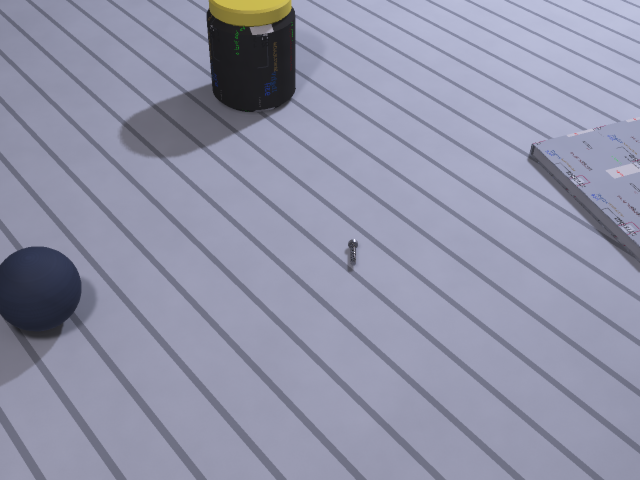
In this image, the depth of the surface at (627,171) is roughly 681 mm.
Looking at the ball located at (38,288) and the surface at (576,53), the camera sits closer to the ball located at (38,288).
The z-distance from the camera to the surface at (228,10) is 696 mm.
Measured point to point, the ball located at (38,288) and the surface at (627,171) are 472 mm apart.
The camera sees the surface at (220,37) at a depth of 715 mm.
